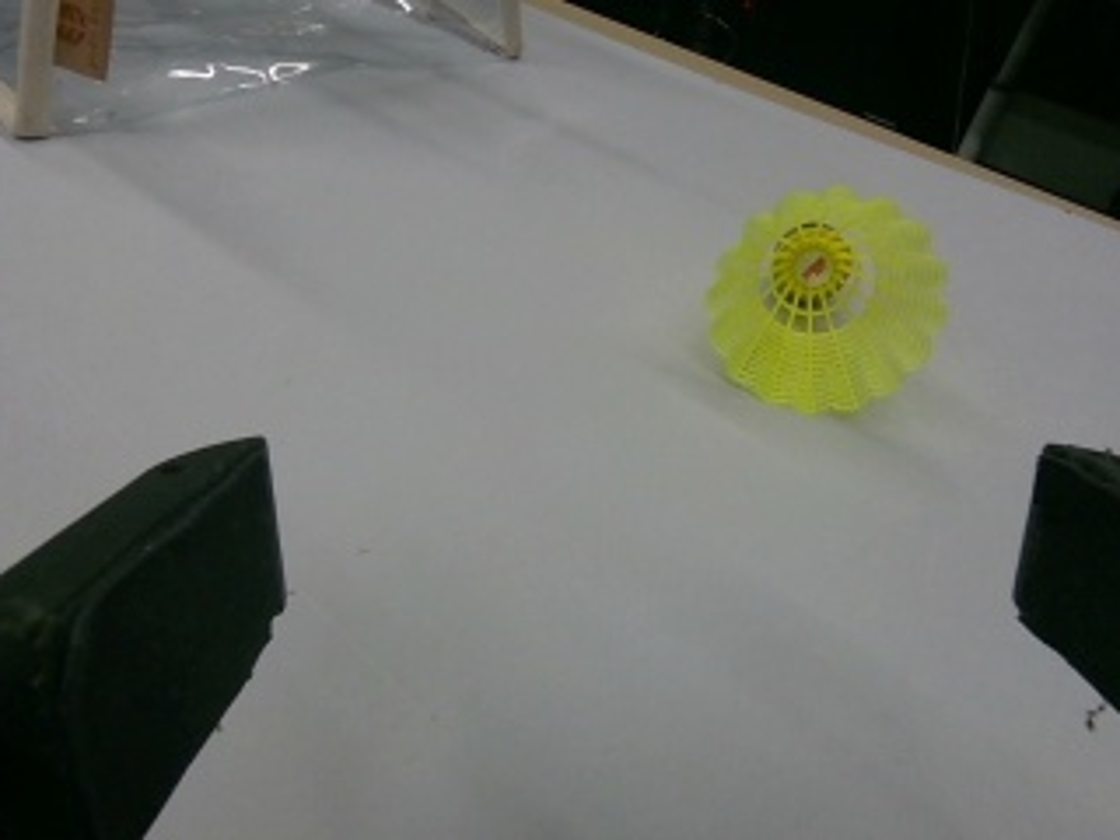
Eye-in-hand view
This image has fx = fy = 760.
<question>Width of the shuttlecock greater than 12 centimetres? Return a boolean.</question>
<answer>False</answer>
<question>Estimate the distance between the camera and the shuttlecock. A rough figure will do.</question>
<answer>24 centimetres.</answer>
